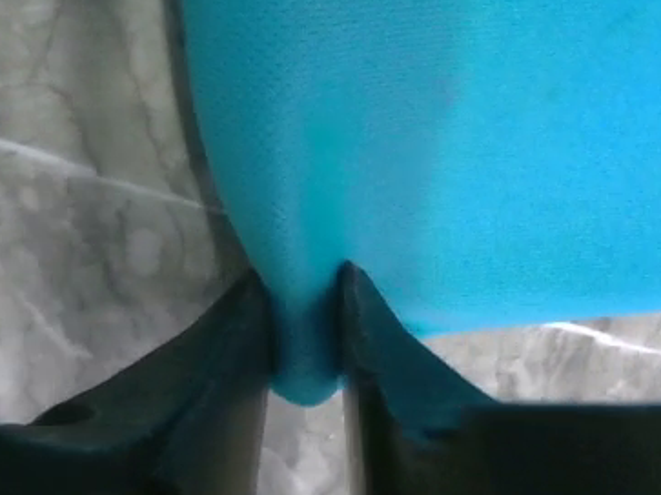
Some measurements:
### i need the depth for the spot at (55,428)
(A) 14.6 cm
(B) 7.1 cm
(B)

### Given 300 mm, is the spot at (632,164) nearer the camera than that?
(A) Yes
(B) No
(A)

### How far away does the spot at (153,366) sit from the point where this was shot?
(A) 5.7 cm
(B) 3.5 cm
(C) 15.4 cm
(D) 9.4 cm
(D)

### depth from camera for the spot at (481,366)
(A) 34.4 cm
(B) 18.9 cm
(B)

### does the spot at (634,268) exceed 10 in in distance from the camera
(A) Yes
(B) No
(B)

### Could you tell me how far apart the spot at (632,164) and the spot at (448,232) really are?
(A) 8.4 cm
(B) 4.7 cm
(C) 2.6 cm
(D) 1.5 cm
(B)

